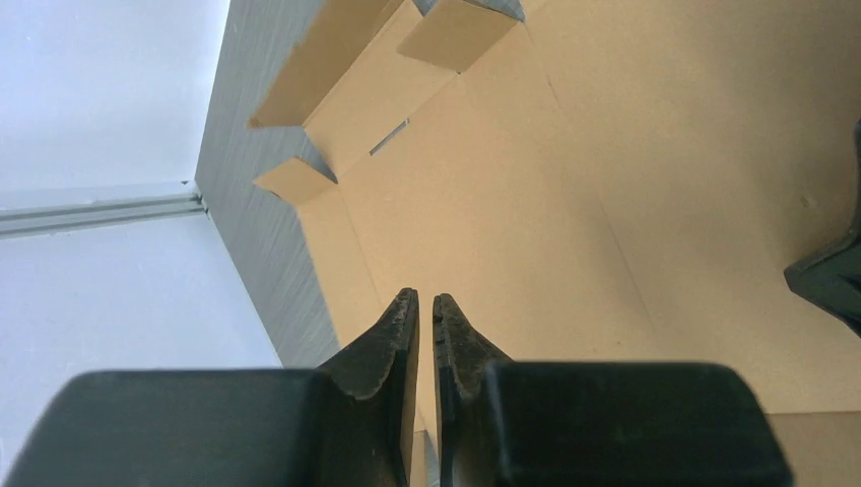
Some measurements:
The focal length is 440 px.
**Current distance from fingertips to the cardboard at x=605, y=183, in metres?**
0.155 m

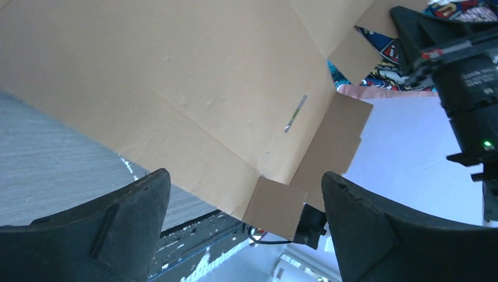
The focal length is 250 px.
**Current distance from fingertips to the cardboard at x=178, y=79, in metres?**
0.119 m

